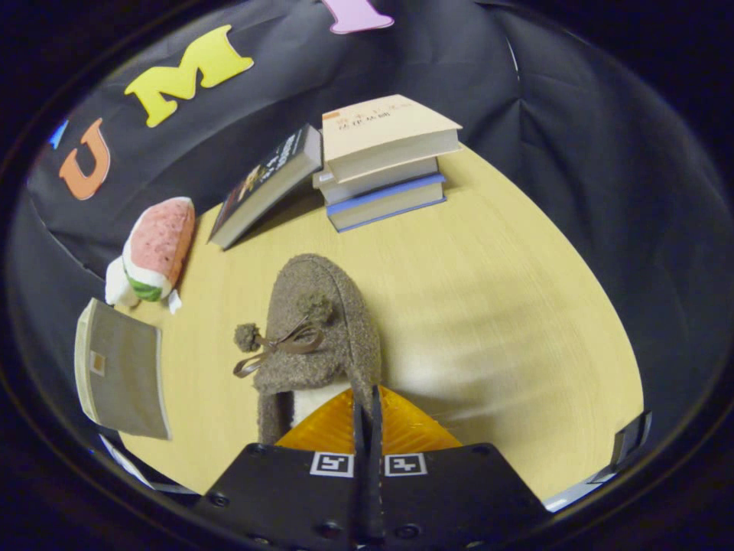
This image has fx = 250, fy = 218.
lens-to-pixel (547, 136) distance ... 45.0 cm
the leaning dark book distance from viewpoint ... 31.8 cm
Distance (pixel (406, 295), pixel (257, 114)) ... 63.3 cm
